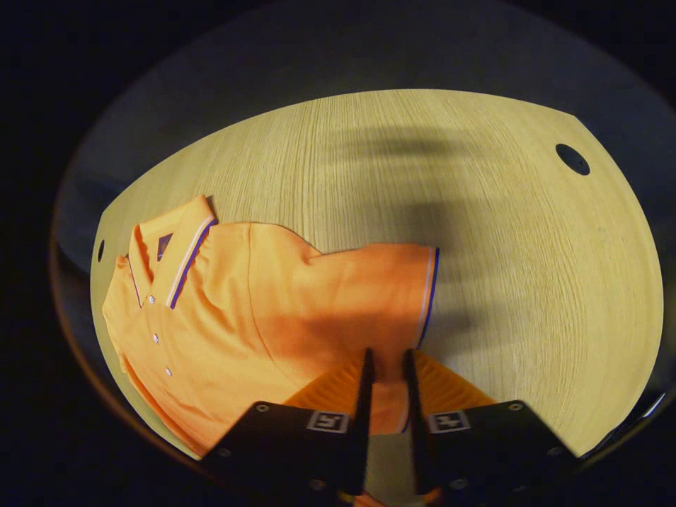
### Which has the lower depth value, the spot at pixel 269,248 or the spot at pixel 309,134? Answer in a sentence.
In this photo, of the spot at pixel 269,248 and the spot at pixel 309,134, the one closer to the camera is the spot at pixel 269,248.

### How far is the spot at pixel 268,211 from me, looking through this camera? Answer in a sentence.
Looking through the camera, the spot at pixel 268,211 is about 17.2 cm away.

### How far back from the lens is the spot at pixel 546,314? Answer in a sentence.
The distance between the lens and the spot at pixel 546,314 is 10.0 cm.

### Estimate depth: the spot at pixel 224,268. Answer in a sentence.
The spot at pixel 224,268 sits 16.5 cm from the camera.

